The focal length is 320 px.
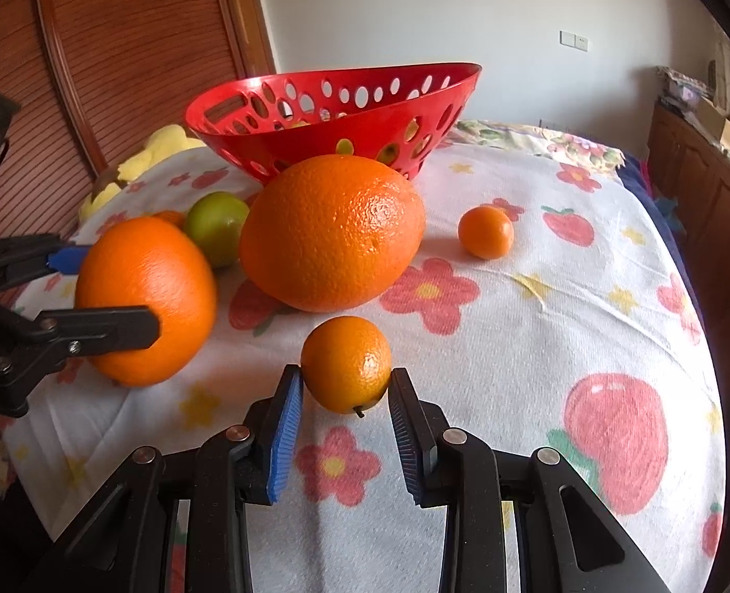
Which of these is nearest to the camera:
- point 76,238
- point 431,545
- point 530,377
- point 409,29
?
point 431,545

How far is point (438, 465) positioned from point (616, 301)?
171mm

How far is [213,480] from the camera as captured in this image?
0.188 ft

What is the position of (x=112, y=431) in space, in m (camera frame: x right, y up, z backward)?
(-0.142, -0.078, -0.126)

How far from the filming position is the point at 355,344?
11.0 centimetres

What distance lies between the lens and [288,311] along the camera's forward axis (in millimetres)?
178

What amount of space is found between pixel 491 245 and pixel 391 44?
77.45 inches

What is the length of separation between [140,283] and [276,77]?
11.46 inches

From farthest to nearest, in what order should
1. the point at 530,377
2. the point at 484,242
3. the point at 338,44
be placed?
the point at 338,44, the point at 484,242, the point at 530,377

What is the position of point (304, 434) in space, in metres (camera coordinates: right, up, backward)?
(-0.026, -0.061, -0.129)

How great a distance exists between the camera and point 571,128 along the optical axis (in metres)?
1.437

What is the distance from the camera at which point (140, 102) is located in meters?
0.630

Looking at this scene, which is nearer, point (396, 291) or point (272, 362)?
point (272, 362)

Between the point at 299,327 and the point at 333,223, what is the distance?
0.067m

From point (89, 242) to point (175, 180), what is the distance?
142 mm

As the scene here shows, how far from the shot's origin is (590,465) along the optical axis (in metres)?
0.101

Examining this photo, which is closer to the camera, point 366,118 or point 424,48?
point 366,118

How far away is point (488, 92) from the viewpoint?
1.506 meters

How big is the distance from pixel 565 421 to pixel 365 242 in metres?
0.124

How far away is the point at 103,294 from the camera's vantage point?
10.0cm

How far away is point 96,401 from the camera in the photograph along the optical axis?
5.44 inches

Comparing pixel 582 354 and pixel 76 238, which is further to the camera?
pixel 76 238

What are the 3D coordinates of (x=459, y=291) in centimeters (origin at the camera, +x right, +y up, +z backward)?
(5.4, 0.3, -17.6)
